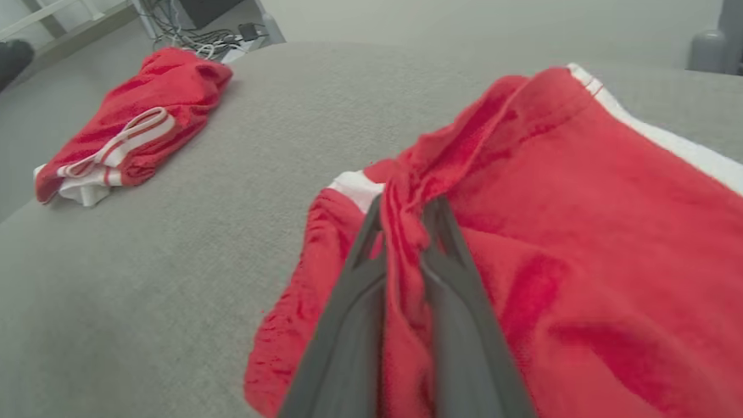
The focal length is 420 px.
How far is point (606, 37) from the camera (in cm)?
61.6
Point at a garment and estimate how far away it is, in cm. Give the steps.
Location: (156, 107)
Edges: (64, 196), (208, 60)
Span in the image = √((208 - 64)² + (196 - 60)²) = 198 px
Physical span ≈ 17.6 cm
Depth = focal length · physical span / span in the image = 420 · 17.6 / 198 = 37.3 cm
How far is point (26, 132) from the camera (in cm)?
181.6
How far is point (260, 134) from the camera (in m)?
0.365
